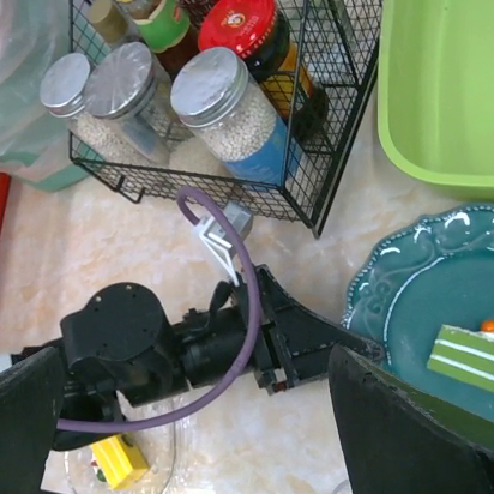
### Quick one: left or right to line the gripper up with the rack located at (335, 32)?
Right.

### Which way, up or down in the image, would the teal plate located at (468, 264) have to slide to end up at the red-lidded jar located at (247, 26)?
Up.

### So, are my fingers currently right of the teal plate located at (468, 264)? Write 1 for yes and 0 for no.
0

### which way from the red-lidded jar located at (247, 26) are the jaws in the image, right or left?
Left.

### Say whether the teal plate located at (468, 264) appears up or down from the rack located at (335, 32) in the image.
Down.

